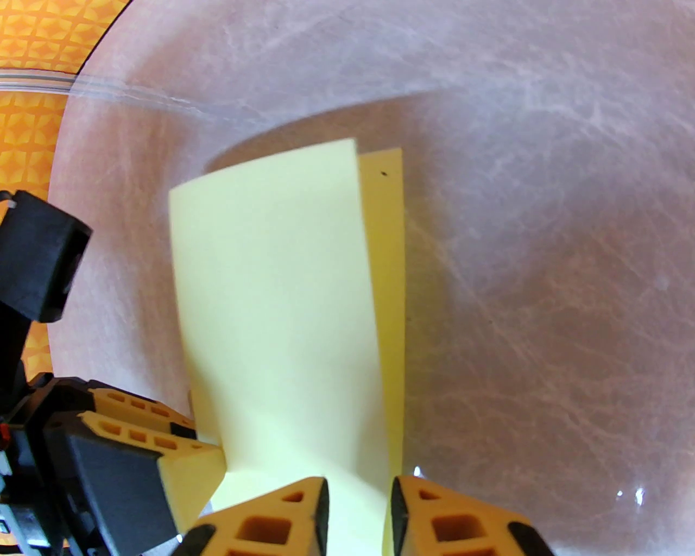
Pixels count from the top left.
Operator: Find the distance between pixel (349, 330) and the camera.
Robot: 10.3 cm
Operator: Find the distance between pixel (234, 435) and the camera.
Robot: 13.2 cm
Operator: Find the distance between pixel (189, 16) and the camera.
Robot: 15.5 cm
Operator: Find the distance between pixel (417, 56) and the camera.
Robot: 8.6 cm
Operator: Find the distance between pixel (165, 369) and the camera.
Robot: 17.2 cm
Operator: Find the distance between pixel (446, 429) and the camera.
Robot: 9.2 cm
Operator: In this photo, does pixel (86, 188) lie less than 39 cm from the point the shot was taken from? Answer yes or no.
Robot: yes
Operator: need distance pixel (417, 56) to pixel (189, 16)
Robot: 17.9 cm
